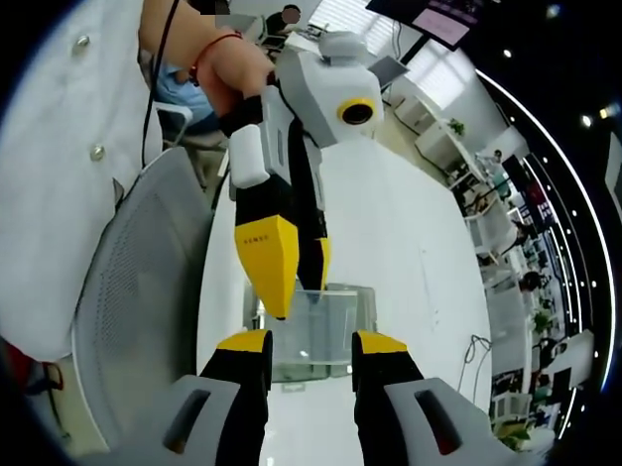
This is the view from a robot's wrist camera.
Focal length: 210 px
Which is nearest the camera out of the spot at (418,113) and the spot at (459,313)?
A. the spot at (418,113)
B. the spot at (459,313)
B

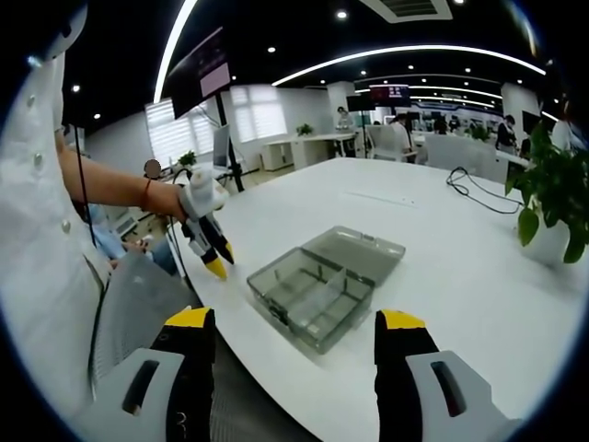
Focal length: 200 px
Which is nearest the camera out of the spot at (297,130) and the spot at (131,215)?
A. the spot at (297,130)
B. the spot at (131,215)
B

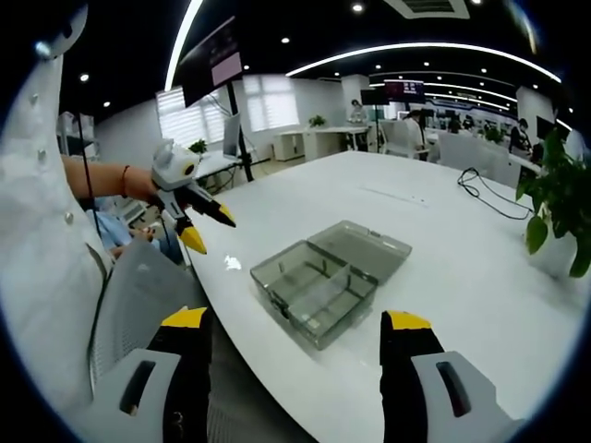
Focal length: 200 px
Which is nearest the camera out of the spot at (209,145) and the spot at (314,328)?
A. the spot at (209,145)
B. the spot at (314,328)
B

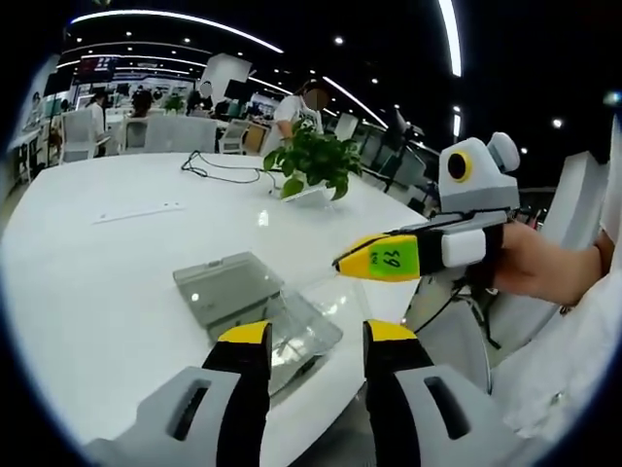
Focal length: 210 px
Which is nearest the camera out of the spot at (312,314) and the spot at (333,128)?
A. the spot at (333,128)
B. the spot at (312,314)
B

